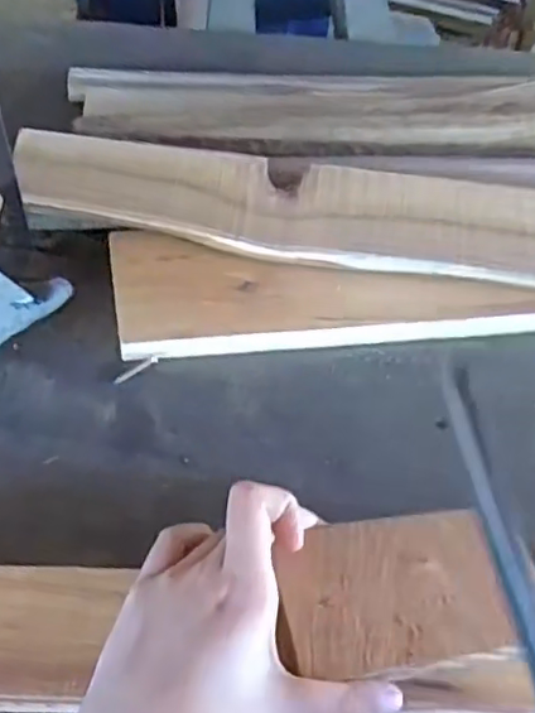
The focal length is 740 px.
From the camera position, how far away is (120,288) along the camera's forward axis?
0.467 meters

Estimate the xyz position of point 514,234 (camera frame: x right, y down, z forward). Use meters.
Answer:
(0.162, -0.080, 0.500)

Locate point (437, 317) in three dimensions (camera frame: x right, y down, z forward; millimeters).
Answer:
(106, -24, 471)

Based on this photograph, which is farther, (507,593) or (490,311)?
(490,311)

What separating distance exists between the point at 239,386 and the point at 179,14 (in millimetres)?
675

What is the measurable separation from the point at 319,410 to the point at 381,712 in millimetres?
179

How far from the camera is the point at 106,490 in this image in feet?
1.282

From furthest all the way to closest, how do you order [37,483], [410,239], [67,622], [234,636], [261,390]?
[410,239] > [261,390] > [37,483] > [67,622] > [234,636]

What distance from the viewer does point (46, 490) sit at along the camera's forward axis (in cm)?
38.5

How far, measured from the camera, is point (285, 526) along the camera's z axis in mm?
309

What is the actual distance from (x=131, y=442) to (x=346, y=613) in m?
0.161

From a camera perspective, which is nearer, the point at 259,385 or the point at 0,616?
the point at 0,616

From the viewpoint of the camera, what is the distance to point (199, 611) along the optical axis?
0.927 ft

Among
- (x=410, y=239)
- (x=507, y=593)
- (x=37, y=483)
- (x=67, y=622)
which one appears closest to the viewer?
(x=507, y=593)

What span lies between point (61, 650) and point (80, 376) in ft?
0.570

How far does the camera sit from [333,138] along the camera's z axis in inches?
22.76

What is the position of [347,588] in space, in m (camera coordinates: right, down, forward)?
(0.035, 0.102, 0.321)

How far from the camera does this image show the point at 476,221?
19.71 inches

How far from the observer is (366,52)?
2.387ft

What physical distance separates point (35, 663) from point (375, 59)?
614 millimetres

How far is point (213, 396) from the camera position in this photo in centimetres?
43.4

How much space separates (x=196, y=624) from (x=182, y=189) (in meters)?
0.302

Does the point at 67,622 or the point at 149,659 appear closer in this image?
the point at 149,659
